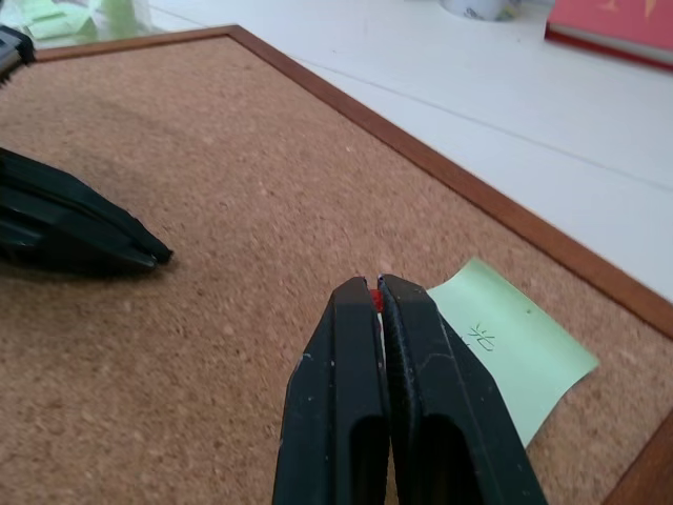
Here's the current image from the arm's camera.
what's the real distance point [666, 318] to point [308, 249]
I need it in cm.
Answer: 13.6 cm.
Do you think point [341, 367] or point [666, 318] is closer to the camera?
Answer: Point [341, 367].
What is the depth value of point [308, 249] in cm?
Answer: 16.3 cm.
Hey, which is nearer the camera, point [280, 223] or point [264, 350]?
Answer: Point [264, 350].
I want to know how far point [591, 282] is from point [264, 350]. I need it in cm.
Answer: 13.0 cm.
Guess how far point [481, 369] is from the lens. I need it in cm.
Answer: 6.7 cm.
